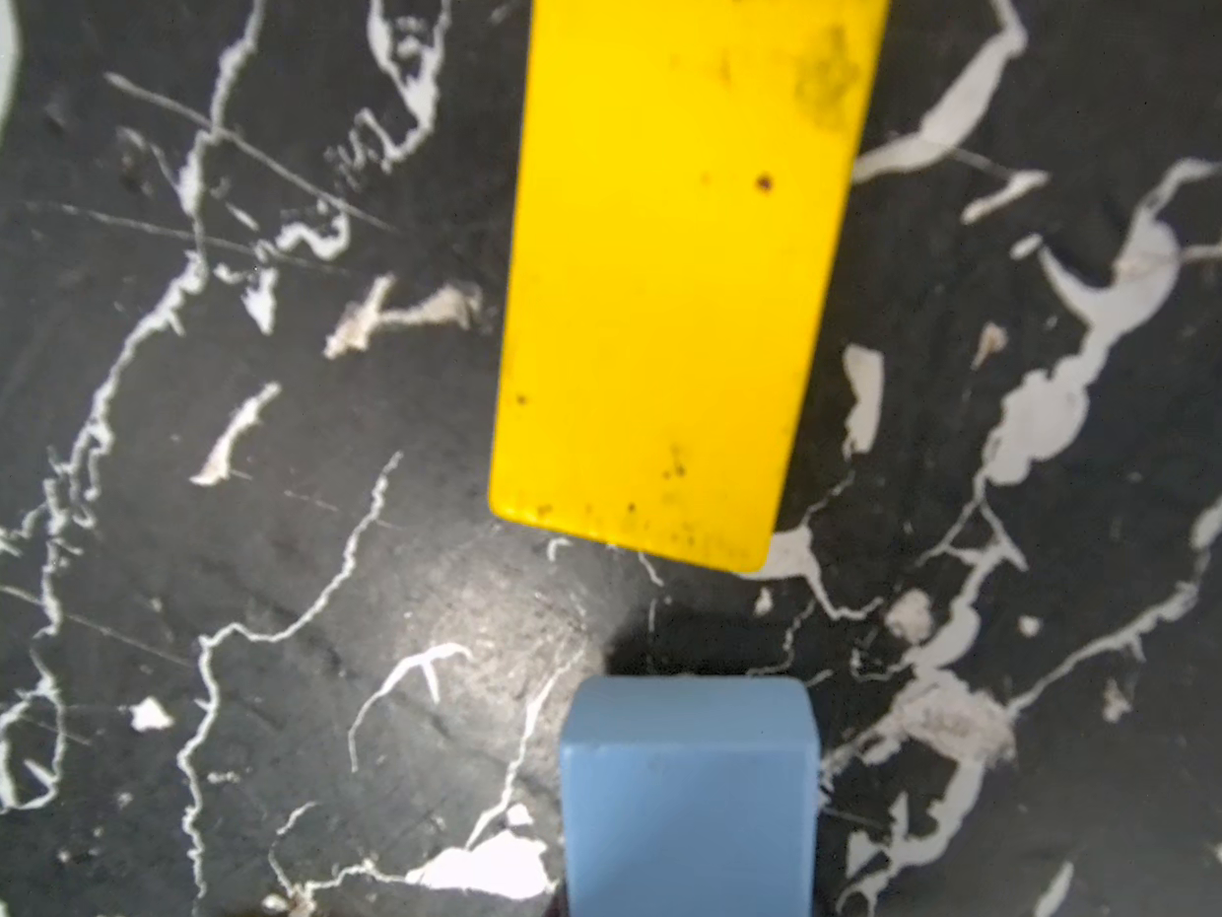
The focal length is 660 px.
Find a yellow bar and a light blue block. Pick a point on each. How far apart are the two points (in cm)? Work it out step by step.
Yellow bar: at (702, 57), depth ≈ 5.6 cm
Light blue block: at (689, 755), depth ≈ 7.1 cm
Gap in the image plane ≈ 6.0 cm
Depth gap = 7.1 - 5.6 = 1.5 cm
Straight-line distance = sqrt(gap in the image plane^2 + depth gap^2) = sqrt(6.0^2 + 1.5^2) = 6.2 cm
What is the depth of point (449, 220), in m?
0.074
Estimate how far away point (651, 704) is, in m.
0.077
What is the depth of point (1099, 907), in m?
0.091
